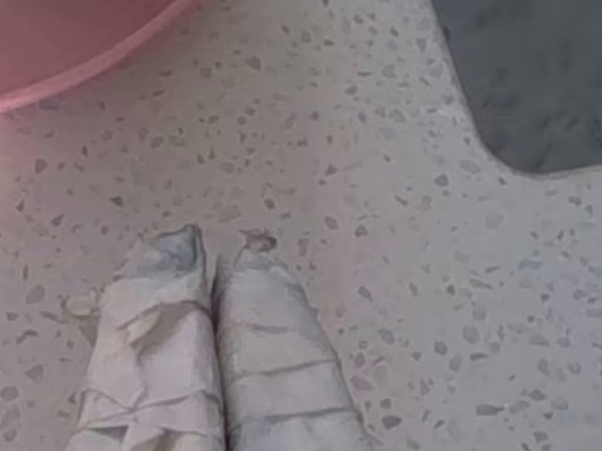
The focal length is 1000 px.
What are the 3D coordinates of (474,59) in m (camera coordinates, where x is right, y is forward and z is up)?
(0.050, 0.320, 0.049)

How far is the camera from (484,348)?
28.5 cm

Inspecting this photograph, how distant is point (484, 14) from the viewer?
32.6 centimetres

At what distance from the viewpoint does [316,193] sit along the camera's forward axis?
0.960 ft

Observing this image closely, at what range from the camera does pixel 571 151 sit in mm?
314

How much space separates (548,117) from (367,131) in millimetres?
55

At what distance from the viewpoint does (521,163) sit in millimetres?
309

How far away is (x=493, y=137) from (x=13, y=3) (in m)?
0.145

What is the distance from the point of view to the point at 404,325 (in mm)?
283

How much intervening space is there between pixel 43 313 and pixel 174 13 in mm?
86

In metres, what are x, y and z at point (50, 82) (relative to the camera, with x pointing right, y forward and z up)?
(-0.063, 0.248, 0.036)

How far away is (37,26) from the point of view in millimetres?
283

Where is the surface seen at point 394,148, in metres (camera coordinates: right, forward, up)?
(0.025, 0.303, 0.022)

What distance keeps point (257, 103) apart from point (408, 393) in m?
0.093

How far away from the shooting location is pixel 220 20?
0.307 meters

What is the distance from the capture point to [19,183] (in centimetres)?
27.5

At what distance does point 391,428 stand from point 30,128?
5.13 inches
